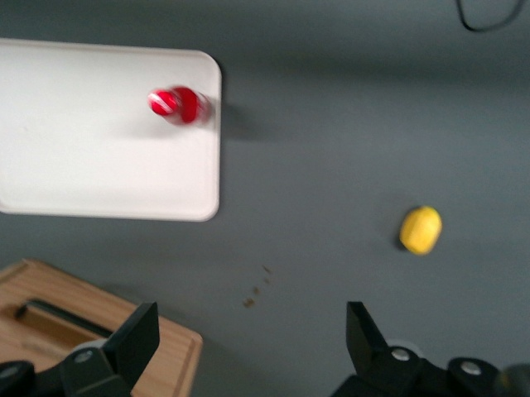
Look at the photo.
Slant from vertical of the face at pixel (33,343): 27 deg
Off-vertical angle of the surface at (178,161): 89 deg
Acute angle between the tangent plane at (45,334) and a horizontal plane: 86 deg
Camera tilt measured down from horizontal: 78 deg
